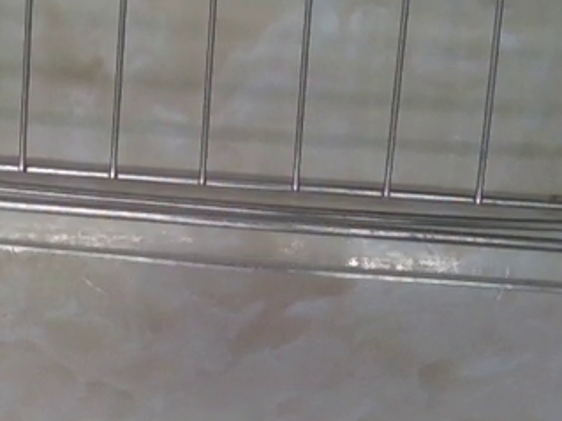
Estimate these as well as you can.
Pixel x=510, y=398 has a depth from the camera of 26.1 cm.
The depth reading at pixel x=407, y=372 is 25.8 cm.
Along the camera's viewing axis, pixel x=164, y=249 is 25.1 cm out.
